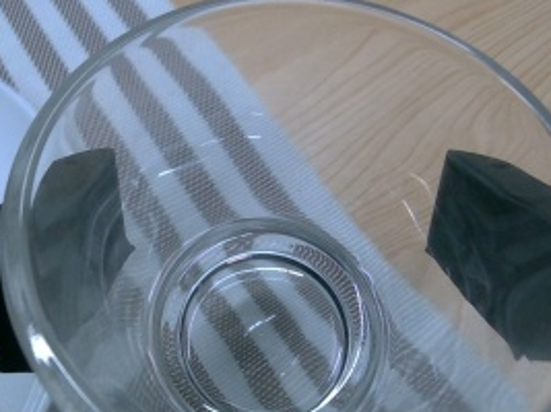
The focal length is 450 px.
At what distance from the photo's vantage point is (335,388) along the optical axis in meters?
0.14

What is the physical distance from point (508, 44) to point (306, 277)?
0.16 metres

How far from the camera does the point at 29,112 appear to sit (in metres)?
0.16

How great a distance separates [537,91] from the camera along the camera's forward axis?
0.21 meters

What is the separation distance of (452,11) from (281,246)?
161 mm

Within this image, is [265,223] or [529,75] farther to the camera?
[529,75]

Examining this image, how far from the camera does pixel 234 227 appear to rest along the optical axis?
16.8 centimetres

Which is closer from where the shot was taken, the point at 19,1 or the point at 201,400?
the point at 201,400

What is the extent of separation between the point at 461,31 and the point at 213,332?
0.19 metres

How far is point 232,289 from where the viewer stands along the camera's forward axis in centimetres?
16.4

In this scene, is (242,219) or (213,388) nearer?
(213,388)

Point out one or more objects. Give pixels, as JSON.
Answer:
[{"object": "held glass", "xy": [308, 225]}]

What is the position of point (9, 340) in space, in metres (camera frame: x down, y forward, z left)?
(0.022, 0.071, 0.044)

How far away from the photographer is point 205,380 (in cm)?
14.6

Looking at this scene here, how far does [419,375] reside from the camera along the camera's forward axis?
145 mm

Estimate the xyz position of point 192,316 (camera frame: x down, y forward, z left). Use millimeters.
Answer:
(39, 158, 29)

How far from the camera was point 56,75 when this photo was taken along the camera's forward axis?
189mm
